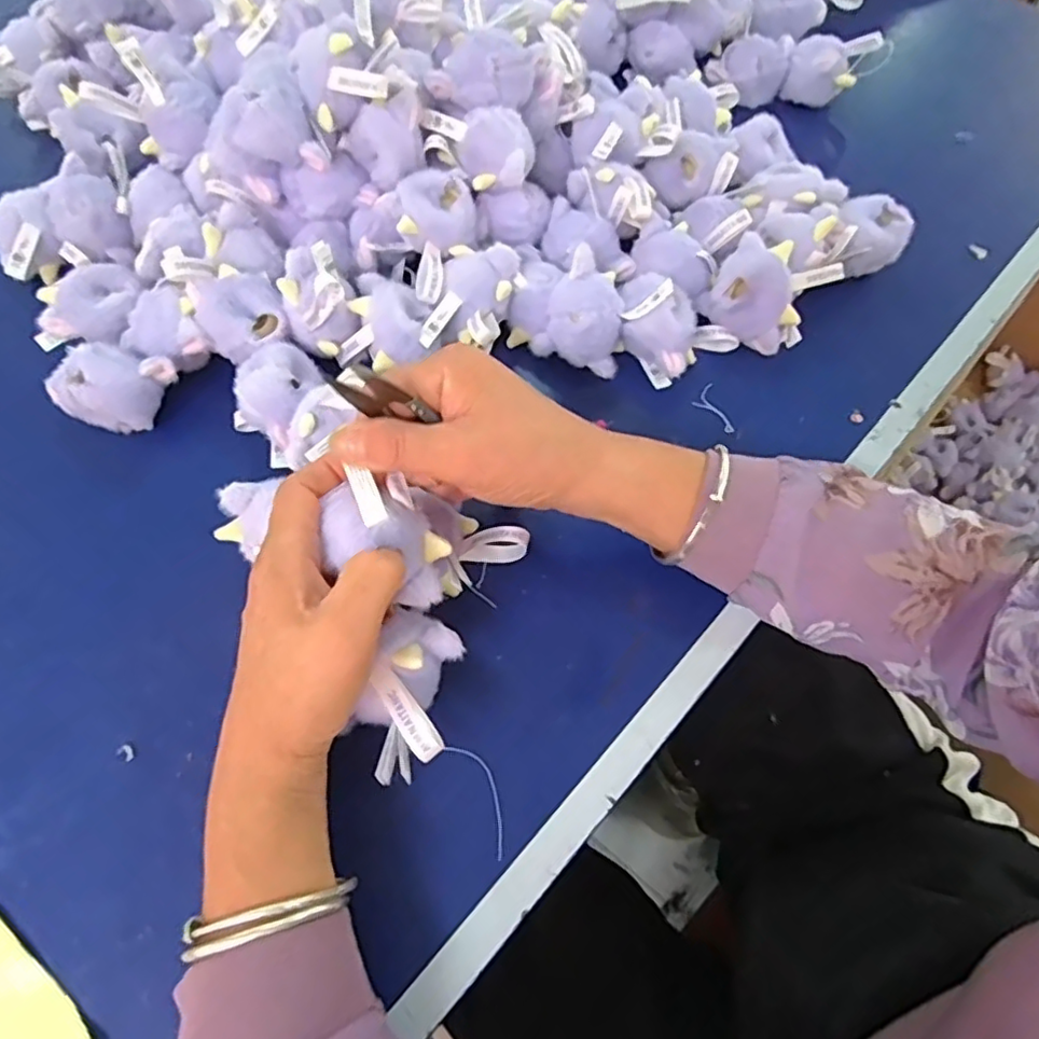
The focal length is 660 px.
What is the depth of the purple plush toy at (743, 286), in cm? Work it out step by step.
Endpoints: (717, 272), (799, 337)
True size ≈ 7.1 cm
Apparent size = √((799 − 717)² + (337 − 272)²) = 105 px
Distance = focal length × true size / apparent size = 660 × 7.1 / 105 = 44.6 cm
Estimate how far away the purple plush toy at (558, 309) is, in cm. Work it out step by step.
Endpoints: (582, 241), (582, 368)
True size ≈ 8.4 cm
Apparent size = 368 − 241 = 127 px
Distance = focal length × true size / apparent size = 660 × 8.4 / 127 = 43.7 cm
